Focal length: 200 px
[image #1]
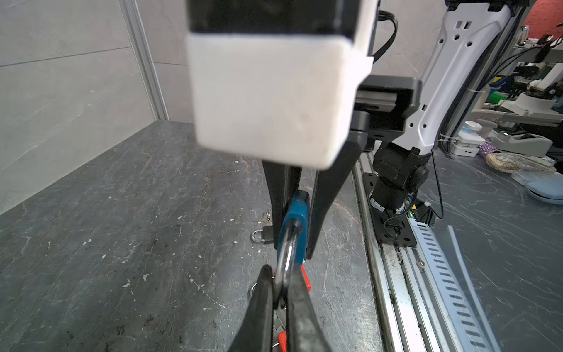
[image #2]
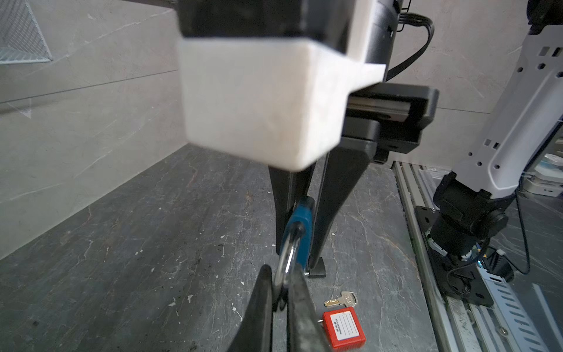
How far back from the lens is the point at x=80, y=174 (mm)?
457

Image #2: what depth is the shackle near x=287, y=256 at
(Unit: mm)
86

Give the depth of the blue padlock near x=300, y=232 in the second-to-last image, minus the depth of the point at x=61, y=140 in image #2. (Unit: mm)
-316

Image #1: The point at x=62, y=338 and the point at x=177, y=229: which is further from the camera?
point at x=177, y=229

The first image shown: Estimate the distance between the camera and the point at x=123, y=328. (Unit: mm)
257

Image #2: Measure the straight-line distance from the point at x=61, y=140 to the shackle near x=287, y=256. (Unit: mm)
581

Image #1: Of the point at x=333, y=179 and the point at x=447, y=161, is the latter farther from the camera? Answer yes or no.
Yes

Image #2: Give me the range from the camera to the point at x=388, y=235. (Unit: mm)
413

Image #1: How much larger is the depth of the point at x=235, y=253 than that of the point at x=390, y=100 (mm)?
244

